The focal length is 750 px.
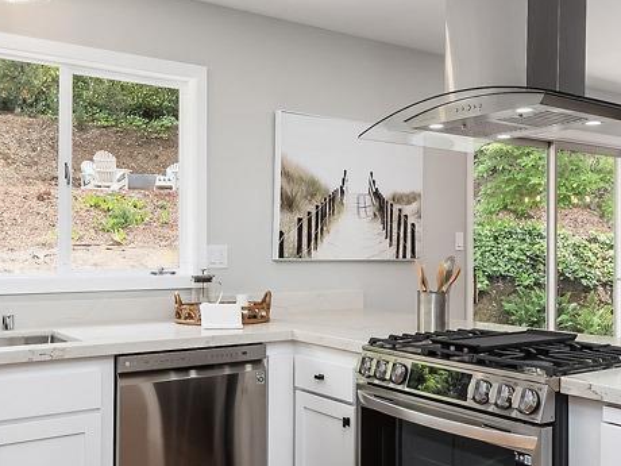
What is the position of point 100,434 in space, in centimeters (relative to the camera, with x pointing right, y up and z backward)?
(-72, -70, -254)

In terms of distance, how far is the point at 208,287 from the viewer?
137 inches

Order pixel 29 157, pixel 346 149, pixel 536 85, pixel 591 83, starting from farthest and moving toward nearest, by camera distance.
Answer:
pixel 591 83 > pixel 346 149 > pixel 29 157 > pixel 536 85

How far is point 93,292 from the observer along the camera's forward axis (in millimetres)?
3257

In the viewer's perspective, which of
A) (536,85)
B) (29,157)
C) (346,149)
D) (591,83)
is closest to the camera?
(536,85)

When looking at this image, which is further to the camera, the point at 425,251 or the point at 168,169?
the point at 425,251

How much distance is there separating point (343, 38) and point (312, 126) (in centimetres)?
55

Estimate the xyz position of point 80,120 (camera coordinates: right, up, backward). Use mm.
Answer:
(-1012, 482, -3362)

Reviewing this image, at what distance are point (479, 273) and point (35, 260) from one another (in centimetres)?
283

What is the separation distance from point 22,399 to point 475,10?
190 cm

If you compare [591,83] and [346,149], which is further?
[591,83]

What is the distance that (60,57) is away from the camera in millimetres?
3255

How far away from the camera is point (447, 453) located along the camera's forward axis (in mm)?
2126

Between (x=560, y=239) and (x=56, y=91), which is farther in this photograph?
(x=560, y=239)

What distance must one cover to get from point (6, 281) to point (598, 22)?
315cm

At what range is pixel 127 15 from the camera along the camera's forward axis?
135 inches

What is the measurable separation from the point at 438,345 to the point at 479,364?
270mm

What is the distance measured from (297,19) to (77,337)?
199cm

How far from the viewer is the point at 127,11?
3428 millimetres

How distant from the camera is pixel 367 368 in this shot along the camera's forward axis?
2446 millimetres

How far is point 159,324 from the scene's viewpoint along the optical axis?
10.7 feet

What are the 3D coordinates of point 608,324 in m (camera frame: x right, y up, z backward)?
(2.26, -0.71, -5.61)

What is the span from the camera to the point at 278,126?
3791 mm
